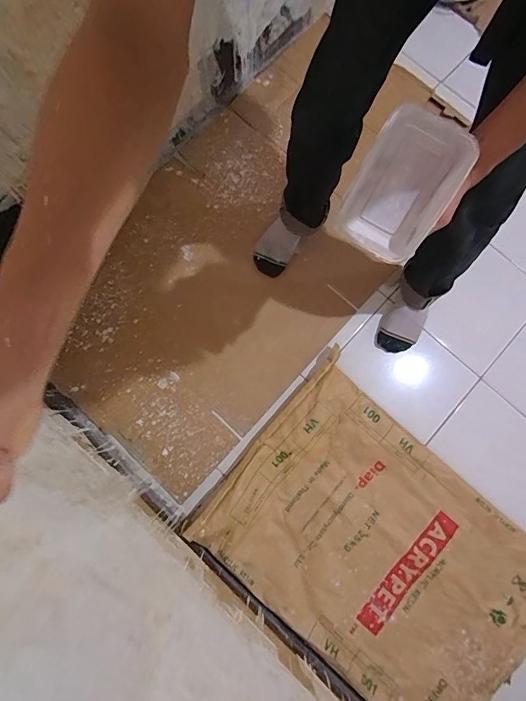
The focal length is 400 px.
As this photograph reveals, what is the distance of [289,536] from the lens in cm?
92.6

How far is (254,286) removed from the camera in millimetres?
1034

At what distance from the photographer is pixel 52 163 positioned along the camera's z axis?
0.845ft

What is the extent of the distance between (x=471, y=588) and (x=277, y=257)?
901mm

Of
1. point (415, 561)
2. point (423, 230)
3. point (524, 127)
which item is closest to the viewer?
point (524, 127)

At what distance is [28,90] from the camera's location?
26.09 inches

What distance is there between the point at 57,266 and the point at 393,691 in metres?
1.081

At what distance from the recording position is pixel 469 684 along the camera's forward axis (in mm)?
871

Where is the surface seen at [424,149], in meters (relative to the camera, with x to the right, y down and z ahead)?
(0.214, -0.266, 0.531)

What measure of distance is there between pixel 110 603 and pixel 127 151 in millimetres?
515

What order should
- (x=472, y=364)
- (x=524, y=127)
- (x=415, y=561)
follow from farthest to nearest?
(x=472, y=364) → (x=415, y=561) → (x=524, y=127)

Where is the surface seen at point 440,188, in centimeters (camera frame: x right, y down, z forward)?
(23.6, -21.6, 53.5)

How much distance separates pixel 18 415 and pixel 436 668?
1059 mm

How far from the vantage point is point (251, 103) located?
3.659 feet

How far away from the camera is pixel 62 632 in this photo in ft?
1.343

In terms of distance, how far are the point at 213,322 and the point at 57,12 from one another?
2.066 feet

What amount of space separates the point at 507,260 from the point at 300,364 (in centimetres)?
66.7

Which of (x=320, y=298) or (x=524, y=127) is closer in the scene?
(x=524, y=127)

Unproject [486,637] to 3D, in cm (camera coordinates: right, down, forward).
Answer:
(49.3, 63.3, 88.5)

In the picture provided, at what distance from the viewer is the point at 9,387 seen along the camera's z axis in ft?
0.806

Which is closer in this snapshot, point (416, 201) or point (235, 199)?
point (416, 201)

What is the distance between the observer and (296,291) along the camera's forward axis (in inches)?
40.92

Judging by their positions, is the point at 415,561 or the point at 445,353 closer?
the point at 415,561
